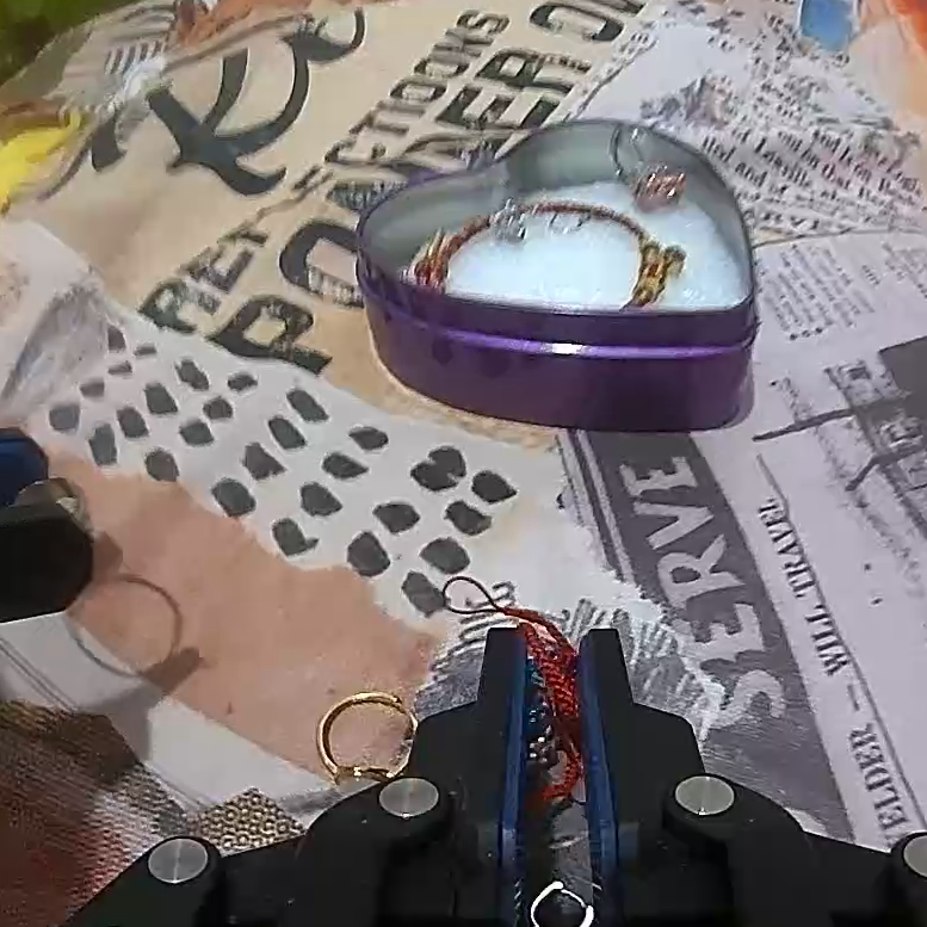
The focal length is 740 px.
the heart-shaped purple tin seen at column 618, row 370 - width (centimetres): 9
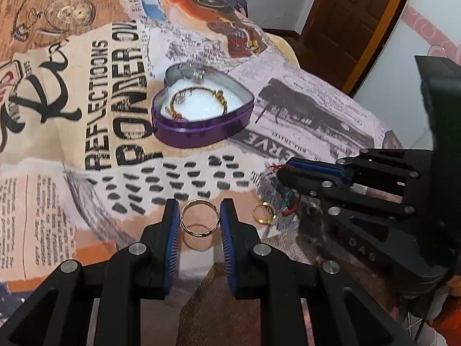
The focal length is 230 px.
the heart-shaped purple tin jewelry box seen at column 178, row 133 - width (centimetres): 9
